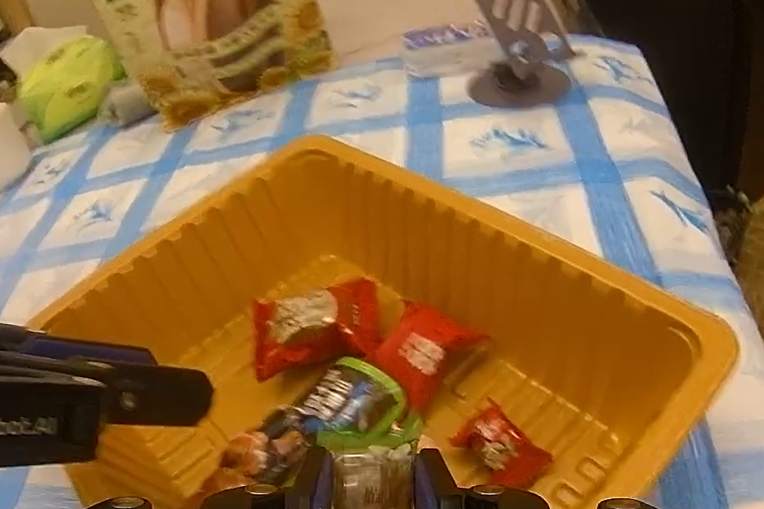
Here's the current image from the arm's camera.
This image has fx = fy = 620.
Quick one: is the red pack at <321, 324> under 8 cm wide? (yes/no) Answer: Yes.
Say how far the red pack at <321, 324> is from the small red candy at <489, 435>. [cm] Leave out the unit. Answer: 10.0
From end to end, how long is the red pack at <321, 324>, in cm? Leave out the unit. Answer: 6.4
Of the orange plastic tray and the red pack at <321, 324>, which has the smaller depth? Answer: orange plastic tray
Find the depth of the small red candy at <489, 435>. [cm] Leave out the unit. Answer: 24.1
